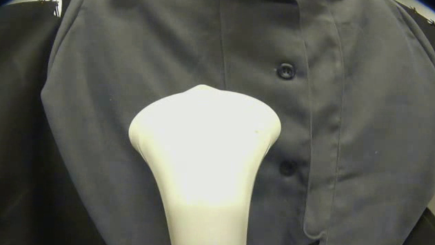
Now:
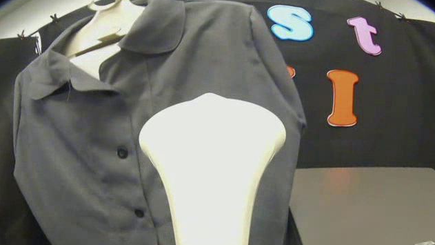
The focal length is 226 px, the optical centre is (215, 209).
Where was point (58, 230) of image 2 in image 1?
[115, 199]
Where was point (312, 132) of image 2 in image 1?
hidden
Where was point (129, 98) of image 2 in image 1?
[303, 12]
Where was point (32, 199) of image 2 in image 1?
[70, 141]
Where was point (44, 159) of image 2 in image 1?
[118, 65]
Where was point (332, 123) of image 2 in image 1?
hidden
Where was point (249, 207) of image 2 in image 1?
moved
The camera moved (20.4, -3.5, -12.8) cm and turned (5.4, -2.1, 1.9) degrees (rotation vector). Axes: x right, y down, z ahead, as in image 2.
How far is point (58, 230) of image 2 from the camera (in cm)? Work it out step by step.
Match in image 1: (115, 199)
Lens distortion: too large to triangulate
Estimated depth ≈ 35.6 cm
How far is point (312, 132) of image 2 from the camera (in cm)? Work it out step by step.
Match in image 1: hidden, so can't triangulate
Estimated depth ≈ 92.1 cm
